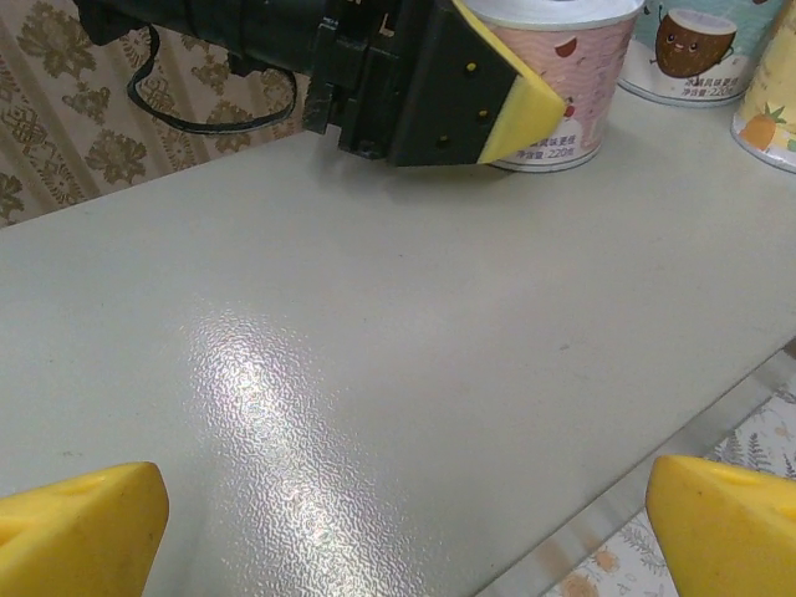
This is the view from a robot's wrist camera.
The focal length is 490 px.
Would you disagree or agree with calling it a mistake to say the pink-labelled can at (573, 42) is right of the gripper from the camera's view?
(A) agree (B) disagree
(B) disagree
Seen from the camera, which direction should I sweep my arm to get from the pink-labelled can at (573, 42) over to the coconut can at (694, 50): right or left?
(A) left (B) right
(B) right
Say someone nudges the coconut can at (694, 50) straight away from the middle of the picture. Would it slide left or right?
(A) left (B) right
(B) right
